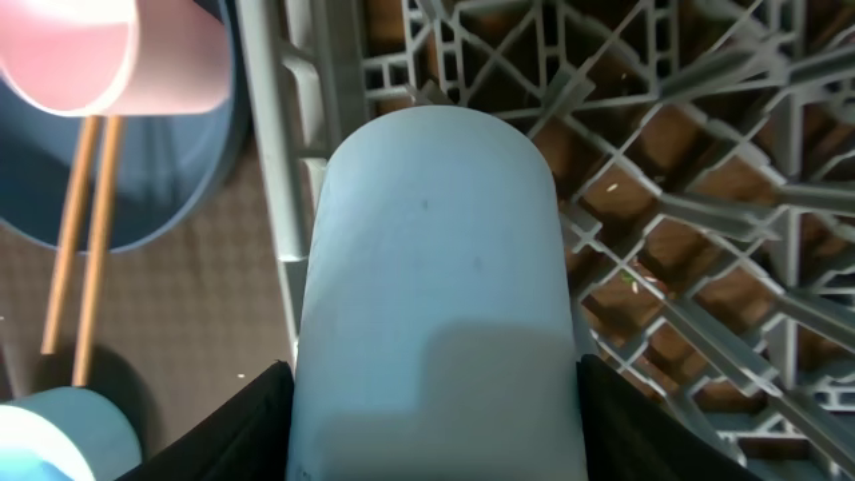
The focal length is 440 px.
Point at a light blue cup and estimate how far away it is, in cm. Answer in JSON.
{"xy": [434, 267], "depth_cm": 7.9}
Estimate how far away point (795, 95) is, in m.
0.19
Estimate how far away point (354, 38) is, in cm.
22.1
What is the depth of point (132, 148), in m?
0.28
